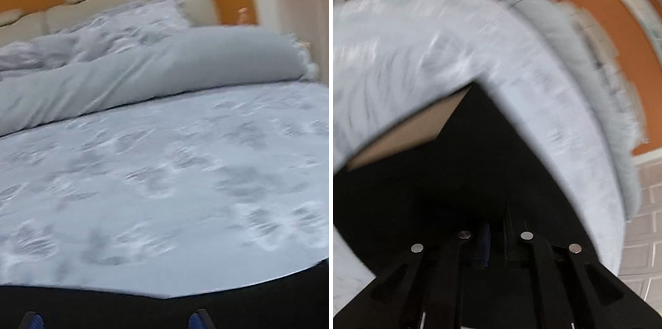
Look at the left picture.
how far is it the bed at [167, 179] to point [310, 174]
No need to be exact. Don't use digits.

twenty-one centimetres

From where the camera sits, does the bed at [167, 179] lie nearer than the rolled grey duvet at [62, 95]? (Y/N)

Y

does point [310, 174] sit closer to the lens than point [85, 22] does
(Y/N)

Y

